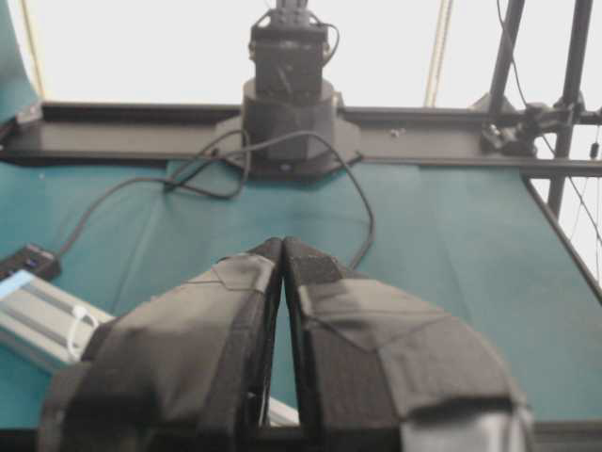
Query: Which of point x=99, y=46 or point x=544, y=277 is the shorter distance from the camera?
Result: Point x=544, y=277.
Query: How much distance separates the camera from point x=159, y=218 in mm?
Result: 687 mm.
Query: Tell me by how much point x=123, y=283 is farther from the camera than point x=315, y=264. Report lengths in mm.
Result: 475 mm.
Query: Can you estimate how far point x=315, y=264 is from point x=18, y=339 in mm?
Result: 463 mm.
